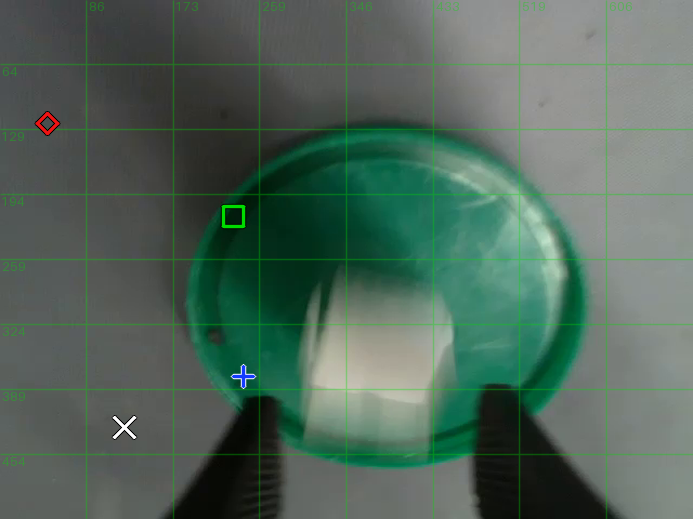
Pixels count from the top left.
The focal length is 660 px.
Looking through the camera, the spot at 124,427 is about 16.9 centimetres away.
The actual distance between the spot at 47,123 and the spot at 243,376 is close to 6.9 centimetres.
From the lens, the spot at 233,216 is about 13.5 centimetres away.
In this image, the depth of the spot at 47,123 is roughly 13.0 centimetres.
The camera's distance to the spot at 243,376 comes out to 15.5 centimetres.
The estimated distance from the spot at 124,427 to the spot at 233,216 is 7.1 centimetres.
